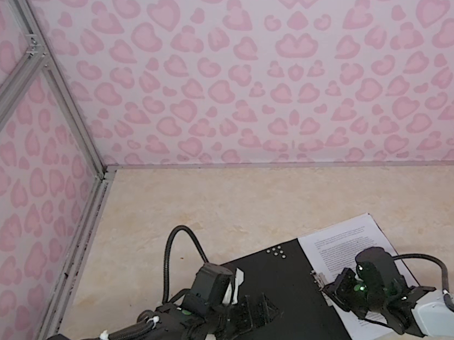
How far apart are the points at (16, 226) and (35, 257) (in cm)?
10.2
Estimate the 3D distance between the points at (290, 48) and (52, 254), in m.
0.791
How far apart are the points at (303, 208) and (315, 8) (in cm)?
50.2
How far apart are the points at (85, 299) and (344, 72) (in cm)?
84.1
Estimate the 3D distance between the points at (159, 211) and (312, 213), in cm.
42.3
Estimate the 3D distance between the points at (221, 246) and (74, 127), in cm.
52.7
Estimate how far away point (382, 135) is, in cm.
119.7
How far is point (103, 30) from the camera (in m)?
0.949
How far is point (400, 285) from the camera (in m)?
0.733
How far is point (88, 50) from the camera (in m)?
0.983
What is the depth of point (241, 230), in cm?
109.1
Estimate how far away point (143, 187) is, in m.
1.191
